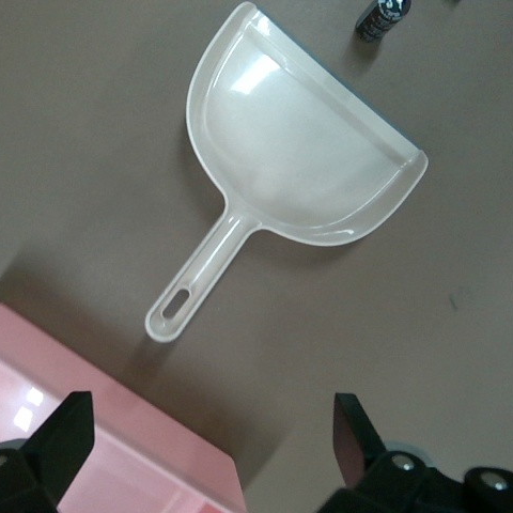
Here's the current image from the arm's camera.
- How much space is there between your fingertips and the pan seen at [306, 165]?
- 306 millimeters.
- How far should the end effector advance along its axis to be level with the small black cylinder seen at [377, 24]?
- 240 millimeters.
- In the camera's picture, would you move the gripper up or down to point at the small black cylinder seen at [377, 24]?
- Up.
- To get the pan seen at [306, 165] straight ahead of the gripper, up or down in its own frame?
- Up.
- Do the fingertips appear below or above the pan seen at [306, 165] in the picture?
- Below.
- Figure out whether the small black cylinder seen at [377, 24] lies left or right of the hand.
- Right.
